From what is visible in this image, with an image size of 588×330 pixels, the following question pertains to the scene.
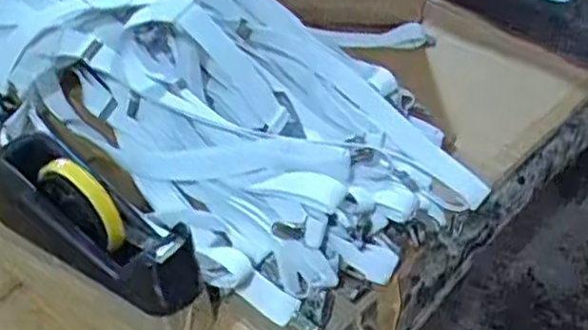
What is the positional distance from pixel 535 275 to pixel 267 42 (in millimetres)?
1096

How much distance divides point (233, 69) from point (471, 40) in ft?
1.232

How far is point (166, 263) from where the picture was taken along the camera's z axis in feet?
1.705

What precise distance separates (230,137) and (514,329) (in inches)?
42.97

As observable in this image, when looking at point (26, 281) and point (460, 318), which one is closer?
point (26, 281)

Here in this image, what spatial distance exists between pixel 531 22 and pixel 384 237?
804 millimetres

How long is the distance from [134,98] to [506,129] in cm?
48.7

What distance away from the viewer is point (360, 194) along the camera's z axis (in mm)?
640

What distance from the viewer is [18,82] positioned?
777 millimetres

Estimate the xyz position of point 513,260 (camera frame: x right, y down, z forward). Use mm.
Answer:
(493, 214, 1622)

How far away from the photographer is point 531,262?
1.632 meters

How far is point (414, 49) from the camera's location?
0.923 meters

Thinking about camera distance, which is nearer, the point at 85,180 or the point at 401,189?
the point at 85,180

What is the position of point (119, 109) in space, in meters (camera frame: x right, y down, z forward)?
(-0.173, -0.055, 0.716)

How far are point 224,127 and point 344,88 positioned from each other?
5.61 inches

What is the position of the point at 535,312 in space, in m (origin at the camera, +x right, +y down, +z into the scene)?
(0.530, 0.324, 1.584)

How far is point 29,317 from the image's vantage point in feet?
1.903

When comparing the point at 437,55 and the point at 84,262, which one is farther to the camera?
the point at 437,55

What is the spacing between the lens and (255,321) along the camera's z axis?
59.2cm

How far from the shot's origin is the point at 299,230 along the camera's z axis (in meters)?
0.589

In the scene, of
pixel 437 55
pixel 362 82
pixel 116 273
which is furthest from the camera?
pixel 437 55

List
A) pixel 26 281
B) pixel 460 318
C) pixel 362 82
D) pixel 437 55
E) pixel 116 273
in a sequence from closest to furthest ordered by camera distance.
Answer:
pixel 116 273 < pixel 26 281 < pixel 362 82 < pixel 437 55 < pixel 460 318

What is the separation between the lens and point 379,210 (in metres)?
0.645
